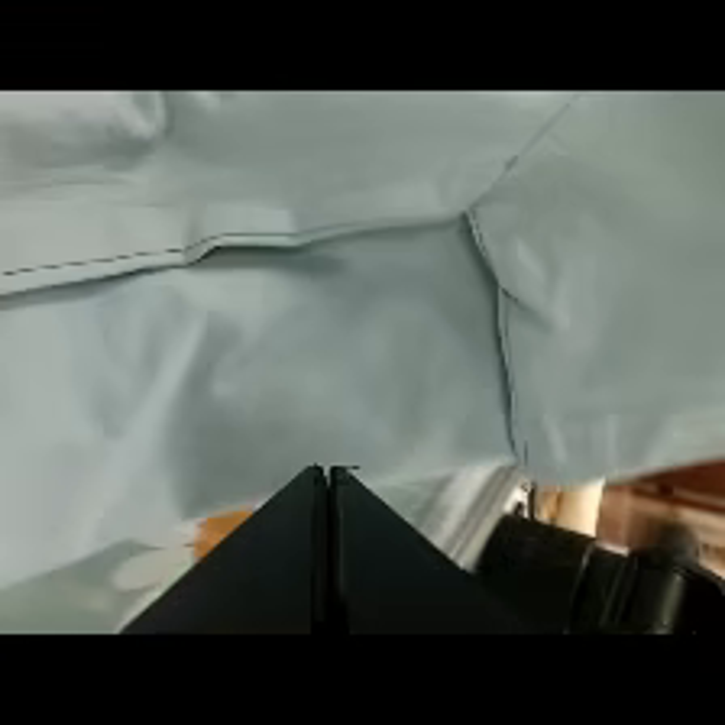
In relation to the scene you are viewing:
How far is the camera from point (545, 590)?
1.674 feet

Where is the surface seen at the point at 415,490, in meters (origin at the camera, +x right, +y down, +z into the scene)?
(0.047, 0.069, 0.467)

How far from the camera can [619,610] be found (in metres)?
0.48

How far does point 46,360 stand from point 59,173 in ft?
0.18

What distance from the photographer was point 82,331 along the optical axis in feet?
0.79

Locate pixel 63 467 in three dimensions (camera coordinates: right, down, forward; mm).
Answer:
(-86, 29, 242)

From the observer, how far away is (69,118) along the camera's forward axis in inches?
8.81

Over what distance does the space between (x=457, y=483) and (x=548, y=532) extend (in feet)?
0.26

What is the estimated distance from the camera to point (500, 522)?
55.6 cm

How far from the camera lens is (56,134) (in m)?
0.22

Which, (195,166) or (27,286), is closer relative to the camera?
(27,286)

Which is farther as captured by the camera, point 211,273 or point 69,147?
point 211,273

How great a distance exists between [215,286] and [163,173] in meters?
0.05

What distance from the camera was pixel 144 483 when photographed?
0.28 metres

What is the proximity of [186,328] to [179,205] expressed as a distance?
1.69 inches

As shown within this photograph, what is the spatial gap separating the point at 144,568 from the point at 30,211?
0.432ft

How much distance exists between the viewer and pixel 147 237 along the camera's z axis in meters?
0.26

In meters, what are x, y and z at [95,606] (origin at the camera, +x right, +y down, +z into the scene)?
(-0.082, 0.078, 0.262)

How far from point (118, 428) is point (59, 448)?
0.93 inches

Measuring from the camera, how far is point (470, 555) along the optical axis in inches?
20.93
